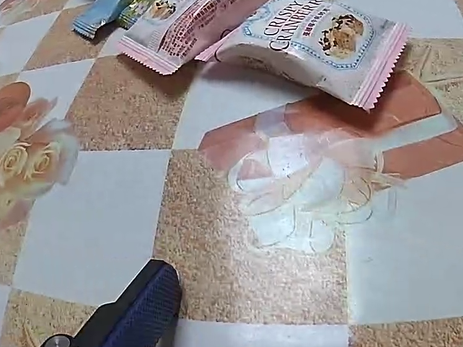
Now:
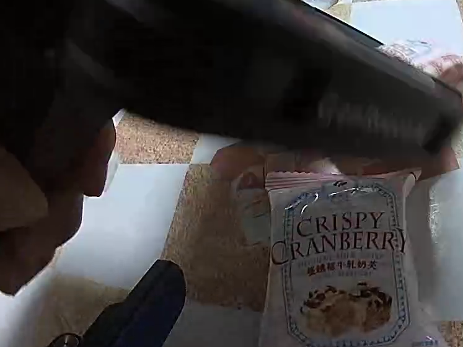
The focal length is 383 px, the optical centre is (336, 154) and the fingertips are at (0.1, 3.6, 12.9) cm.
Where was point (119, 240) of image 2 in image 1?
[94, 237]
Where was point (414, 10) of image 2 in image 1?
out of view
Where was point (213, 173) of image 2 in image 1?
[203, 160]
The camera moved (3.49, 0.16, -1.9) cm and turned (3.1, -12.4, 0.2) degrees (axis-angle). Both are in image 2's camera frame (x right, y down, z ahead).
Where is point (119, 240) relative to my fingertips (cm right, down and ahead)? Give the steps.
Same point in image 1: (94, 237)
Lens distortion: noticeable, but triangulation still works here
Corrected for the turn = (94, 237) rotated by (-3.1, 12.4, -0.2) degrees = (196, 250)
Disparity in x = 196 − 119 = 77 px
Pixels from centre = 196 − 336 = -140 px
Depth = (focal length × move right − pixels from centre × move ahead) ÷ disparity = (383 × 3.49 − (-140) × (-1.9)) ÷ 77 = (1336.67 − 266) ÷ 77 = 1070.67 ÷ 77 = 13.9 cm
Right of the camera ≈ -9.1 cm
Down from the camera ≈ 3.6 cm
Offset = (right, down, depth) − fingertips = (-9.1, 3.6, 13.9) − (0.1, 3.6, 12.9) = (-9.2, 0.0, 1.0) cm
Between the fingers? no
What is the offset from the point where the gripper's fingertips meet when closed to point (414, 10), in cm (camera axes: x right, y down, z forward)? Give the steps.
Same point in image 1: out of view, so can't triangulate
Estimated depth ≈ 21.1 cm
Right of the camera ≈ 4.6 cm
Down from the camera ≈ -8.5 cm
Offset = (right, down, depth) − fingertips = (4.6, -8.5, 21.1) − (0.1, 3.6, 12.9) = (4.5, -12.1, 8.2) cm
Between the fingers? no
